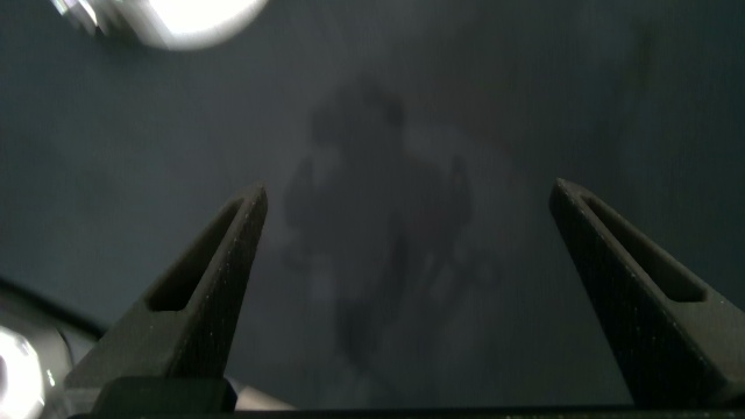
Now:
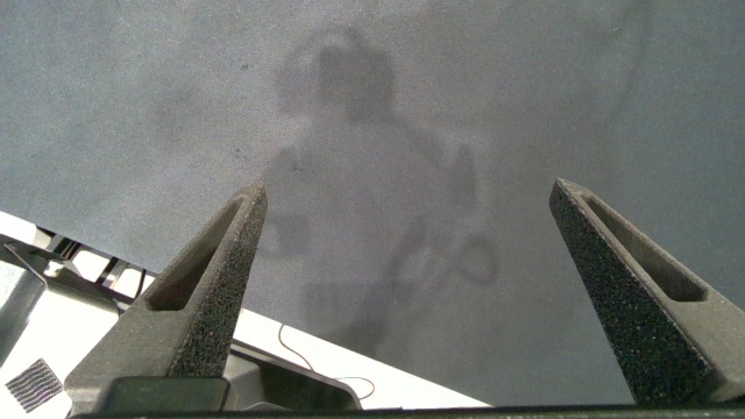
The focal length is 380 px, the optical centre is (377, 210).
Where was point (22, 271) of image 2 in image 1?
hidden
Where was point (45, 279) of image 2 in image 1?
hidden
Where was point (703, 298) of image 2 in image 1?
on the gripper
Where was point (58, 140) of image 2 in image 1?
hidden
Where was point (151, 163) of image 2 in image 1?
hidden
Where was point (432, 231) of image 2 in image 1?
[443, 365]
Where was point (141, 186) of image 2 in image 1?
hidden
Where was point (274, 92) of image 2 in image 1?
[333, 266]
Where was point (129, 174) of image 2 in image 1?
hidden
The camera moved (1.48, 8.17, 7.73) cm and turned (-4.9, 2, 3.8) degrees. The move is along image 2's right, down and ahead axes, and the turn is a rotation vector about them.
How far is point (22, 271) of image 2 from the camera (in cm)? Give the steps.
Match in image 1: hidden, so can't triangulate
Estimated depth: about 28.1 cm
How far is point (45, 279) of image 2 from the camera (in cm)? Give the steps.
Match in image 1: hidden, so can't triangulate
Estimated depth: about 28.2 cm
